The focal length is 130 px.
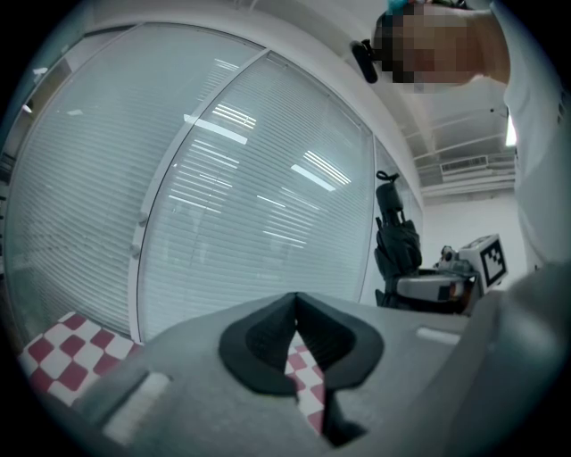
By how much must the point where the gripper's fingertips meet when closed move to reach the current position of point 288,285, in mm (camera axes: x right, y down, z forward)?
(-5, 184, 421)

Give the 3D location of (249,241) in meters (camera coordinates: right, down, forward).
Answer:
(-0.134, 0.047, 0.458)

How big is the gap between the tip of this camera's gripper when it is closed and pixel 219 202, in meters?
0.404

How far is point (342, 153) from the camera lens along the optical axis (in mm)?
760

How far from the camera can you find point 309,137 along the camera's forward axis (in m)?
0.621

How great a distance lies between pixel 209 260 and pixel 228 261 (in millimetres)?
64

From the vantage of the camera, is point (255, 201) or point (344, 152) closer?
point (255, 201)

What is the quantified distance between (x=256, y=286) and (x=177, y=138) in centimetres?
58.9

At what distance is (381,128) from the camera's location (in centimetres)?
124.4

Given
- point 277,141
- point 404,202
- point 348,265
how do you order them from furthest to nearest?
point 404,202
point 348,265
point 277,141

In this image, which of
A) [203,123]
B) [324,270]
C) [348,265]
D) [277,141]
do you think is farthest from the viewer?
[348,265]

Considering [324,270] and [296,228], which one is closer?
[296,228]

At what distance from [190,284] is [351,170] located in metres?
1.028

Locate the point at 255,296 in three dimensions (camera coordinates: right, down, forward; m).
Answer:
(-0.119, 0.255, 0.459)

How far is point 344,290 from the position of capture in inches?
28.45

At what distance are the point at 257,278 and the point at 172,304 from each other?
0.993ft

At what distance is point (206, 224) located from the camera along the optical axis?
0.388 m

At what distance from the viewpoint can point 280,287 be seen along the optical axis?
51.2 centimetres

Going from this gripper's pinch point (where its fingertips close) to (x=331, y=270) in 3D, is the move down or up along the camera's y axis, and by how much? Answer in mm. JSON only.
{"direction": "down", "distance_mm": 166}

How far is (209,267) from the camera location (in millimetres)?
386

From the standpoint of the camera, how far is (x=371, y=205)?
0.916 m

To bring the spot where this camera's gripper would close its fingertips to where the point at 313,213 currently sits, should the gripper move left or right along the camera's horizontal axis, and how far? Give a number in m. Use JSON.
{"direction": "right", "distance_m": 0.111}

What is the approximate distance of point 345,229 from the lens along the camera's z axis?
732 mm

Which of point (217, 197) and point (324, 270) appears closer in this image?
point (217, 197)

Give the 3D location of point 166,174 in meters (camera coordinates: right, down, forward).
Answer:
(-0.378, -0.167, 0.318)

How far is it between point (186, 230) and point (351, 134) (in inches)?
46.75

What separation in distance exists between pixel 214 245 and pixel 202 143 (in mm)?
356
